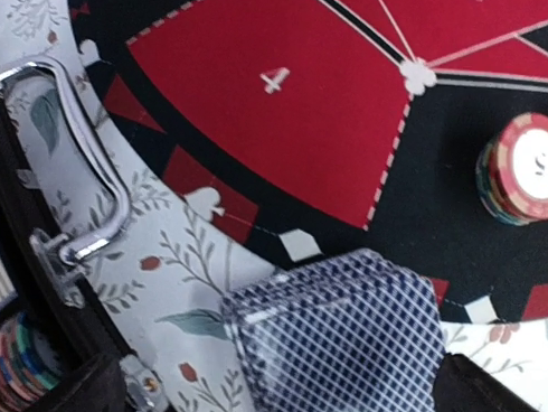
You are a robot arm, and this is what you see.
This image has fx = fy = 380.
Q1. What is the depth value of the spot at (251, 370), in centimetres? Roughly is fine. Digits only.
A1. 12

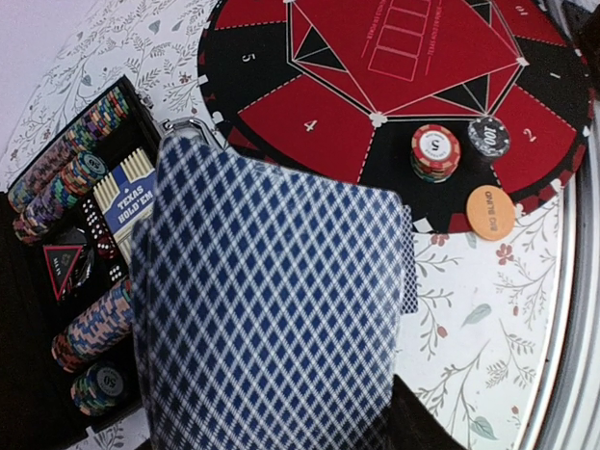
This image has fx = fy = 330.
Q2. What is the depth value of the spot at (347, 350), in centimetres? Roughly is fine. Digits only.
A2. 7

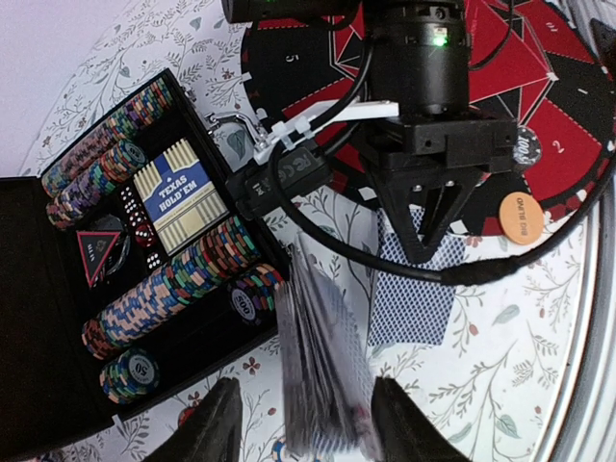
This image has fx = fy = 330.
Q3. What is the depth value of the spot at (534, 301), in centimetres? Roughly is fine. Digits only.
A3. 23

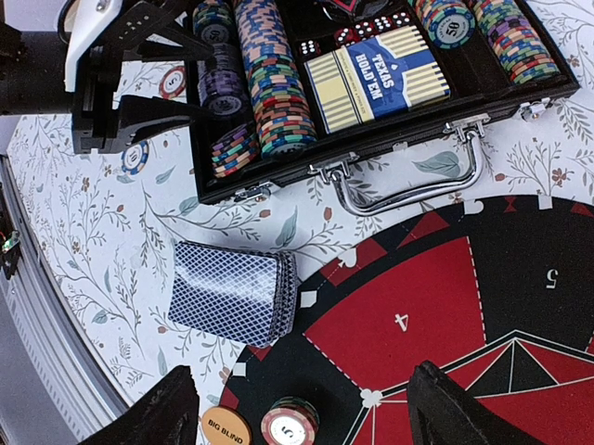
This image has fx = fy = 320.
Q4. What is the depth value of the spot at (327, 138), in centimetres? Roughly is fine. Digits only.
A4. 19

